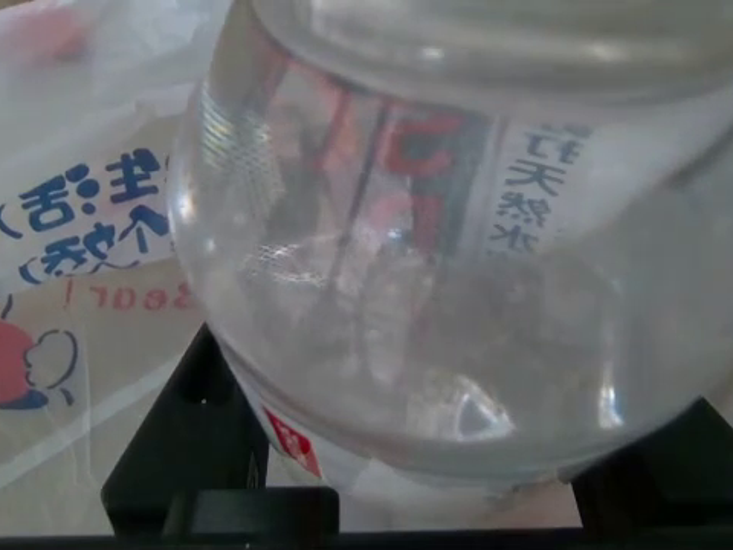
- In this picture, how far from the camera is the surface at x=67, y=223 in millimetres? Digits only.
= 211
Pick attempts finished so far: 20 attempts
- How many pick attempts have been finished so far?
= 20 attempts
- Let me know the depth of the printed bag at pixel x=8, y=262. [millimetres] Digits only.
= 204
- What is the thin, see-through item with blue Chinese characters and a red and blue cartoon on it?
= It looks like a printed plastic bag.
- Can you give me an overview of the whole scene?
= A clear, rounded plastic container fills much of the view, and a label with Chinese writing shows through it. Black gripper parts are visible near the bottom. On the left lies a translucent plastic bag with blue characters, red lettering and a cartoon.
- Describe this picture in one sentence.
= A close-up from above shows a clear rounded container in front of black gripper parts, with a printed plastic bag beside it.
